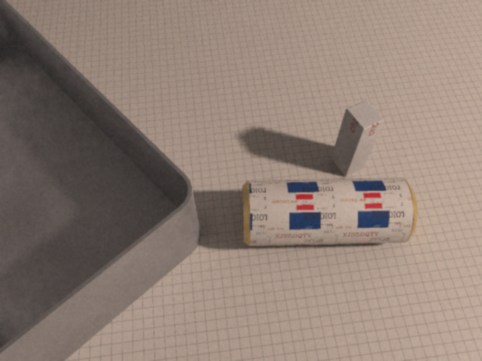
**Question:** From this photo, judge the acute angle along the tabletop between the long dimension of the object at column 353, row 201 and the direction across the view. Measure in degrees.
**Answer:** 1

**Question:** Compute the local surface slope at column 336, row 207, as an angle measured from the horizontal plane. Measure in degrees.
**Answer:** 21

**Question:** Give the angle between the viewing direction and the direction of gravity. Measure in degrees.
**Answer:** 30

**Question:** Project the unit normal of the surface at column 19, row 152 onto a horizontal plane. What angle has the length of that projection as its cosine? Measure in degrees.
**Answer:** 90

